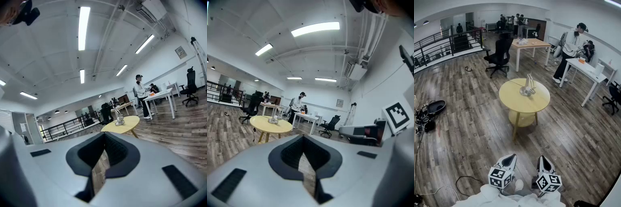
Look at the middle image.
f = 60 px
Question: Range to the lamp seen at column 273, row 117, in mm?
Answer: Looks like 741 mm.

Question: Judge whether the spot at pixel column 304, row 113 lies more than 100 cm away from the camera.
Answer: yes

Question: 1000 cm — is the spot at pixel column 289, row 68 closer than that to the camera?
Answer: yes

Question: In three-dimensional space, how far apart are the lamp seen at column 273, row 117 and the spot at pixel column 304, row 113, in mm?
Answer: It's about 1801 mm.

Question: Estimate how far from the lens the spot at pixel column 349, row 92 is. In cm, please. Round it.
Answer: Estimated at 420 cm.

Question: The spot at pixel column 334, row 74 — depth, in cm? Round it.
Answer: Close to 345 cm.

